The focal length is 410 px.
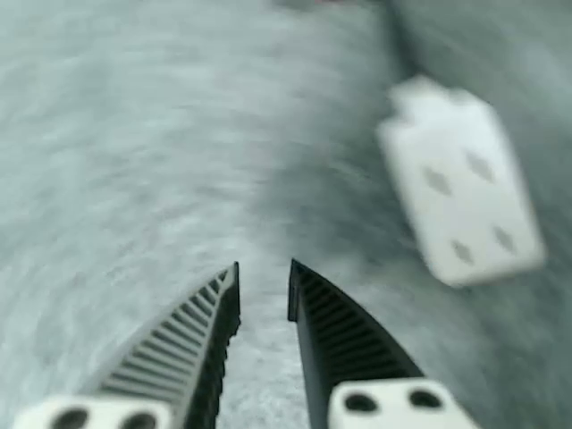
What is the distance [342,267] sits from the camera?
0.12 metres

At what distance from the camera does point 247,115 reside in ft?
0.41

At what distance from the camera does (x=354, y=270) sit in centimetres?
12.4

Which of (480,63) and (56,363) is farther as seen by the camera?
(56,363)

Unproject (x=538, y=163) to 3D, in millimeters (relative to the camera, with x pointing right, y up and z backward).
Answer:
(72, 13, -113)

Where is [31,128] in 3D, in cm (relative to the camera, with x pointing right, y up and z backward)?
(-8.8, 3.0, -14.6)

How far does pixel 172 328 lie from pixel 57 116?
0.09 meters

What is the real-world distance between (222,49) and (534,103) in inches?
3.52

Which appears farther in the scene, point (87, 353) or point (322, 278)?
point (87, 353)

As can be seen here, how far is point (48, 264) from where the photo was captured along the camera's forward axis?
151 mm

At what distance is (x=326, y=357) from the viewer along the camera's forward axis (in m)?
0.09

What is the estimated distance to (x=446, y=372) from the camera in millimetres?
124

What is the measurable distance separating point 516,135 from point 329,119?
0.05 metres

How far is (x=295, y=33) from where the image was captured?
0.12 metres

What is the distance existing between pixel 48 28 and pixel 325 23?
0.10m

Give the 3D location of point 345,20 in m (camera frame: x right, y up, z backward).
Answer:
(0.019, 0.053, -0.114)

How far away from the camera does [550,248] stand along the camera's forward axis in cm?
11.6

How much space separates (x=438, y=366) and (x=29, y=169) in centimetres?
15.4

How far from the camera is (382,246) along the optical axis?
0.12 metres

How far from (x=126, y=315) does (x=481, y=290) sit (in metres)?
0.12

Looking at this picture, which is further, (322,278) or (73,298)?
(73,298)
